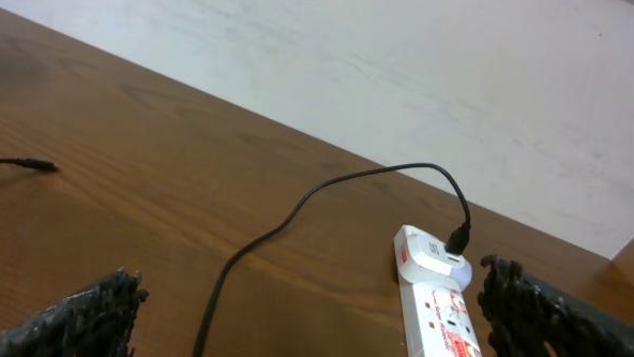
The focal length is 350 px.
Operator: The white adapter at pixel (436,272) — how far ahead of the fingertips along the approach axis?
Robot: I'd say 19.5 centimetres.
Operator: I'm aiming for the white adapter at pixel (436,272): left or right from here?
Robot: That's right.
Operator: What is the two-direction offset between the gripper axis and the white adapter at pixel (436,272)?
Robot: Move the gripper 13.0 centimetres to the right and 15.7 centimetres down.
